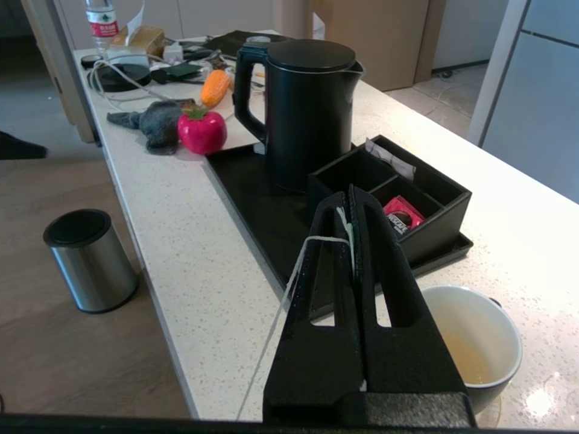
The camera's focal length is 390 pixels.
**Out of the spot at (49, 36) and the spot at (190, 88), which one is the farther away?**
spot at (49, 36)

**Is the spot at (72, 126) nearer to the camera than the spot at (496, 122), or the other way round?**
spot at (496, 122)

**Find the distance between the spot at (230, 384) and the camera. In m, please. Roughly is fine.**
0.4

